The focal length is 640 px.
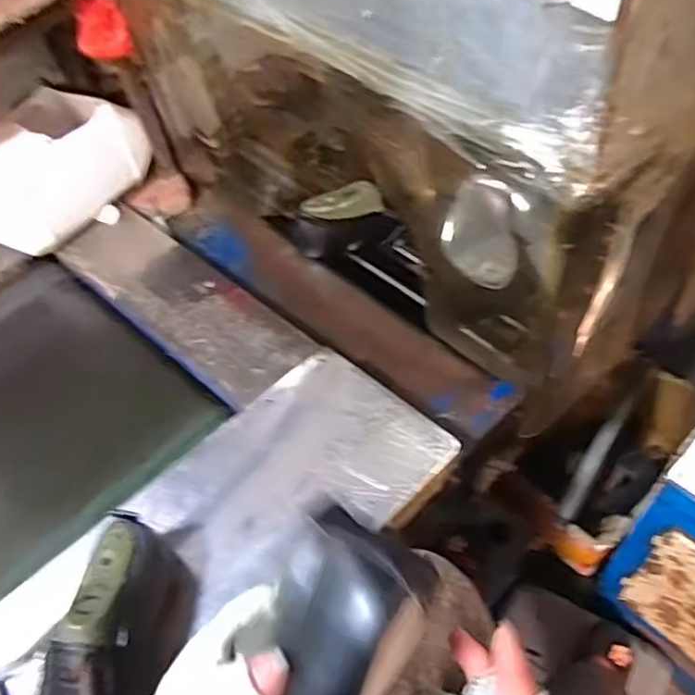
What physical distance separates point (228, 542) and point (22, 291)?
0.568 metres

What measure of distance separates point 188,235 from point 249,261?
120 mm

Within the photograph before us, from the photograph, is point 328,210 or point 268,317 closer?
point 268,317

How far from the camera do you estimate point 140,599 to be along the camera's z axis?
0.571 m

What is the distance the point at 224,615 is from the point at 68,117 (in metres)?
0.909

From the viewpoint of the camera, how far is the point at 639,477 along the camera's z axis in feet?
3.718

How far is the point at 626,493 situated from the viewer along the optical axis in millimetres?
1117

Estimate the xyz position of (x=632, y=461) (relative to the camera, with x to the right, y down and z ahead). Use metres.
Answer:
(0.533, 0.216, 1.138)

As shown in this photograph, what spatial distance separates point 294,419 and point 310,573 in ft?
1.284

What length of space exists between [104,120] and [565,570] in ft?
3.573

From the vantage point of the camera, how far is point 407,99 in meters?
0.622

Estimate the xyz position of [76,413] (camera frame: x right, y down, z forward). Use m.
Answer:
(-0.418, 0.112, 1.029)

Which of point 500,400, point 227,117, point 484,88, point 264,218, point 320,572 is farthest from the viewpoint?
point 264,218

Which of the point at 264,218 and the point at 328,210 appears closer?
the point at 328,210

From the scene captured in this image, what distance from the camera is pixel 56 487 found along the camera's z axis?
3.278 feet

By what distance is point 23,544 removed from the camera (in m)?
0.953

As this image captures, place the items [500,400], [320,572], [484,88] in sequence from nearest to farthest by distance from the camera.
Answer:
[320,572] < [484,88] < [500,400]

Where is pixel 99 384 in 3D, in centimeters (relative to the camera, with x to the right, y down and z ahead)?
(-38.8, 6.9, 105.0)

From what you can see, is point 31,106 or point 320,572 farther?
point 31,106

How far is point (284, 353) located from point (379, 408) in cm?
15.6

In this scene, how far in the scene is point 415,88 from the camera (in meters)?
0.606

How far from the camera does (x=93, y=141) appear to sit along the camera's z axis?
1000mm

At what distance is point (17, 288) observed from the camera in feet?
3.297
